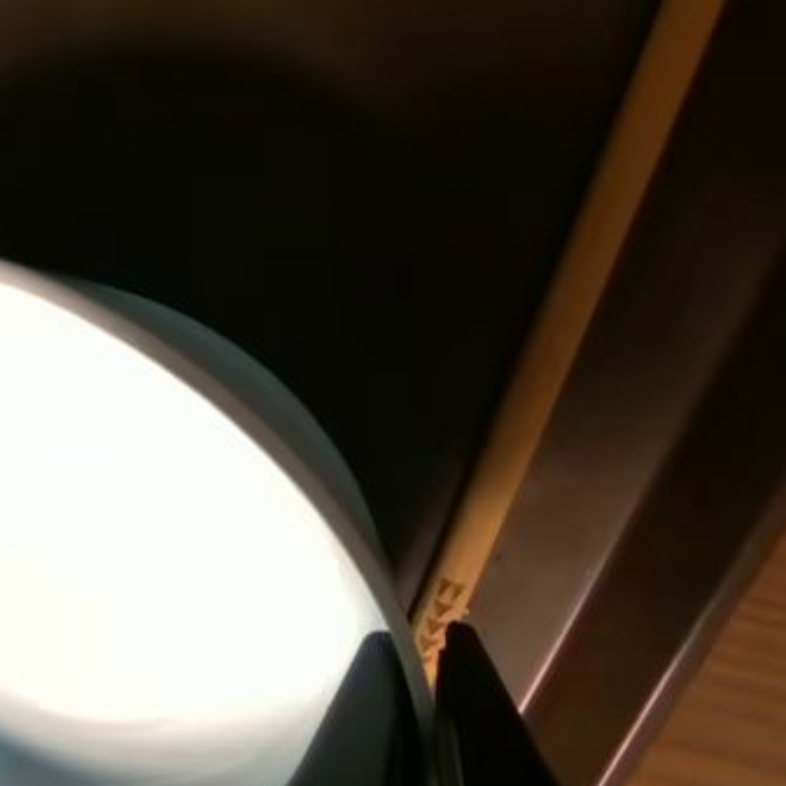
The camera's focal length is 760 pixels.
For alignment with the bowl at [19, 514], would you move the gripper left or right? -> left
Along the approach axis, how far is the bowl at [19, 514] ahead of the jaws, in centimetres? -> 3.4
